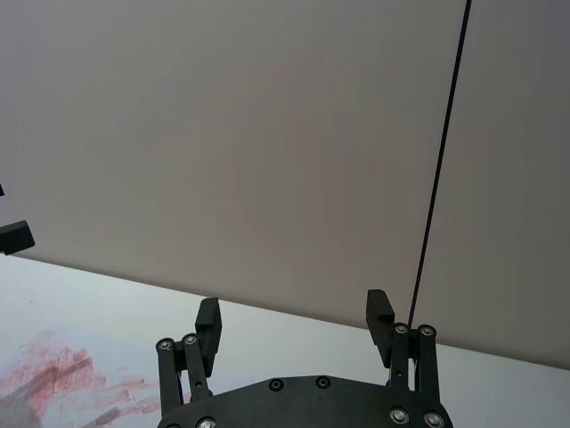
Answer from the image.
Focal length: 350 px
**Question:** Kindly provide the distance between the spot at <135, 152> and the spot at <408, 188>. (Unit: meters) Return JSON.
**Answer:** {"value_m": 0.373}

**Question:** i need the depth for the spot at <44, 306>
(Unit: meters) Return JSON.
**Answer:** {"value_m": 0.476}

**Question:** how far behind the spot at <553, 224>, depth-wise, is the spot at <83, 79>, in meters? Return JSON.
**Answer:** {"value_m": 0.090}

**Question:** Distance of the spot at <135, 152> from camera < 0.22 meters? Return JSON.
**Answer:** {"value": false}

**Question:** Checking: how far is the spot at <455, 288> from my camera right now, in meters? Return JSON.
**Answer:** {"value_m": 0.441}

